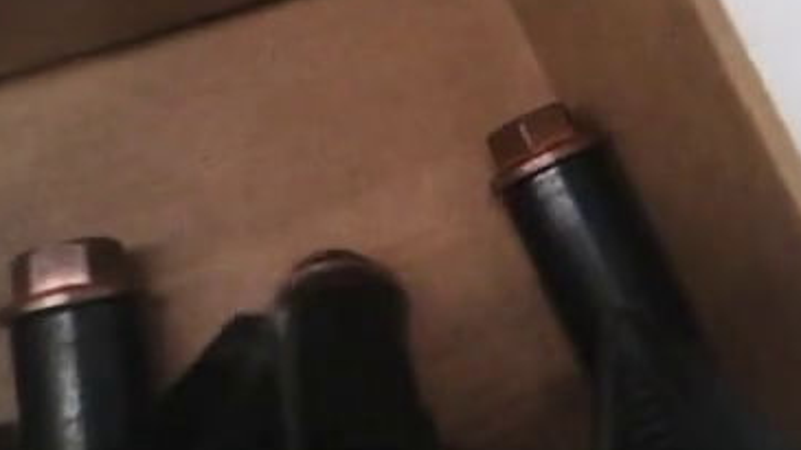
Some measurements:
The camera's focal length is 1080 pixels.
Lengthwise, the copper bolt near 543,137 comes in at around 1.5 cm.
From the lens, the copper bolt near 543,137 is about 17.8 cm away.
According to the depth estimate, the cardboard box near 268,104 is 18.3 cm from the camera.
